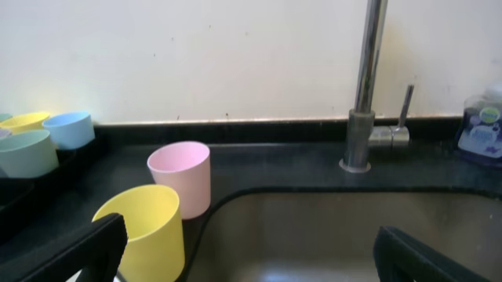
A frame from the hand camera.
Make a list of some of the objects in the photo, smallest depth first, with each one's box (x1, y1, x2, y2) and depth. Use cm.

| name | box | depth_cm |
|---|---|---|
| yellow cup | [93, 185, 184, 282] | 21.9 |
| black tray | [0, 136, 108, 244] | 34.0 |
| pink cup | [147, 141, 211, 219] | 36.1 |
| light blue cup | [0, 130, 59, 178] | 38.6 |
| metal faucet | [340, 0, 414, 173] | 39.0 |
| purple soap bottle | [457, 83, 502, 167] | 41.6 |
| metal sink | [187, 193, 502, 282] | 42.7 |
| light blue cup | [42, 111, 95, 150] | 46.0 |
| yellow cup | [0, 112, 50, 134] | 49.2 |

